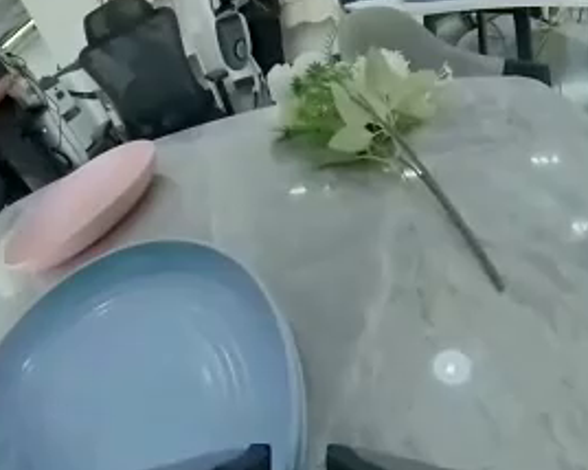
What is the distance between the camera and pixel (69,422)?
The depth is 14.4 centimeters.
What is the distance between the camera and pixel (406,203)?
The depth is 23.9 centimeters.
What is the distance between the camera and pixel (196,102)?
The depth is 168.7 centimeters.
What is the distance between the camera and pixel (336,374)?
The depth is 15.8 centimeters.
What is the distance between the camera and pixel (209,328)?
The depth is 15.4 centimeters.
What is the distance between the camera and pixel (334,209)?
The depth is 25.8 centimeters.
